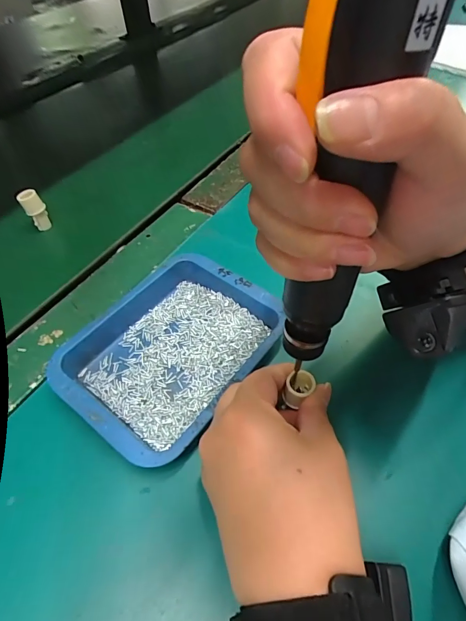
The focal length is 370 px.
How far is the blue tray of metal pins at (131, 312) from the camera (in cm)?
28.5
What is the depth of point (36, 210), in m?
0.378
